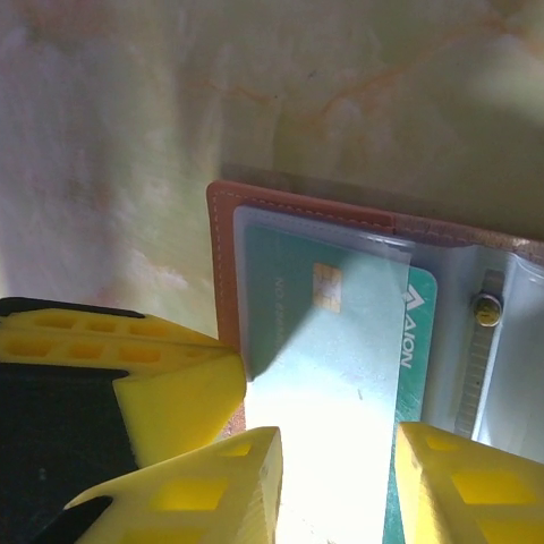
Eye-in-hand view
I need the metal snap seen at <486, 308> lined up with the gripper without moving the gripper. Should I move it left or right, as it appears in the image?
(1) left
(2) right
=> 1
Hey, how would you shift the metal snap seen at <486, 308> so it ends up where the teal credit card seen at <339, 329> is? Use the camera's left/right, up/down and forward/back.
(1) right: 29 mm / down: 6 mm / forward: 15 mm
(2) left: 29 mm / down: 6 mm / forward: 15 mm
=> 2
